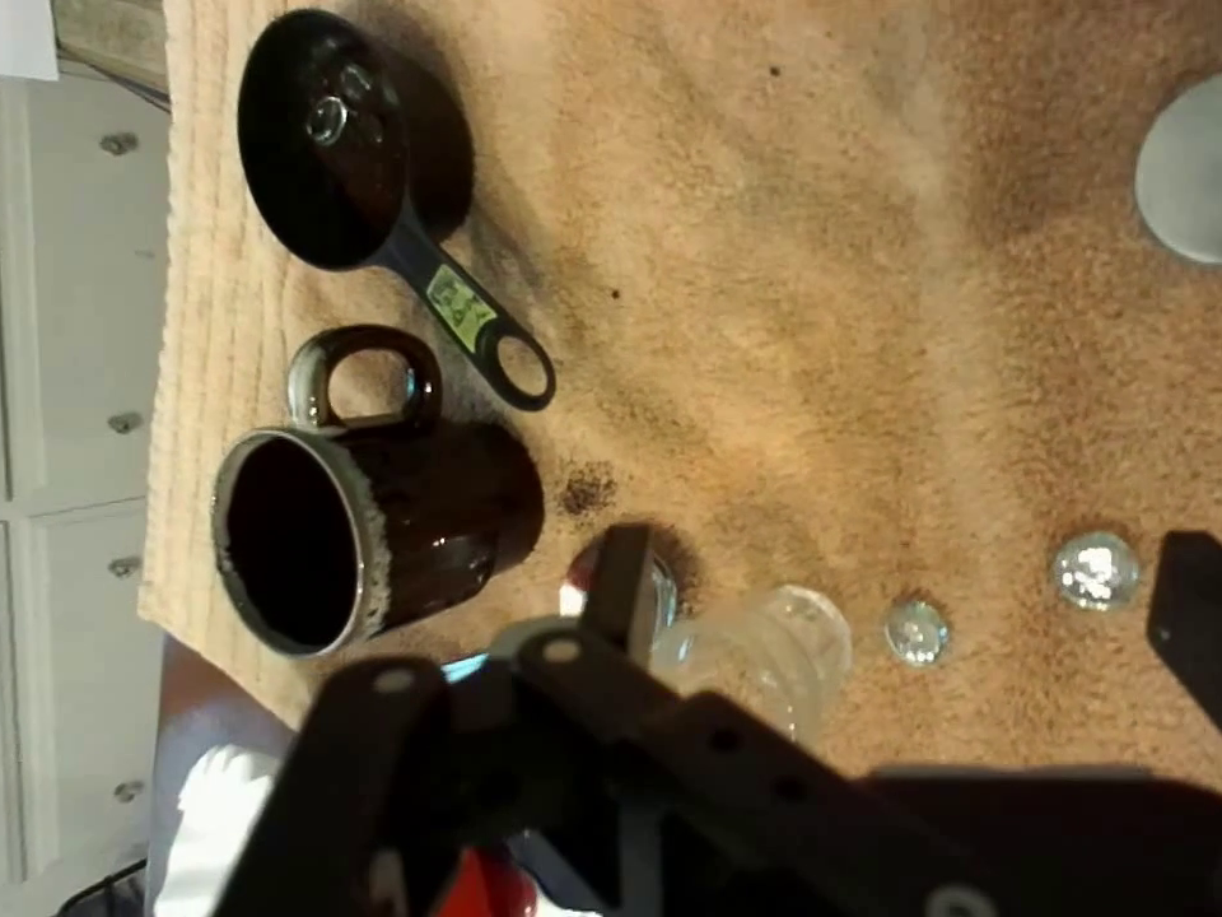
Operator: Should a person facing the camera turn right to look at the towel at (904, 373)?
Robot: No
Operator: Would the brown mug be on the right or left hand side of a person facing the camera head-on?
Robot: Right
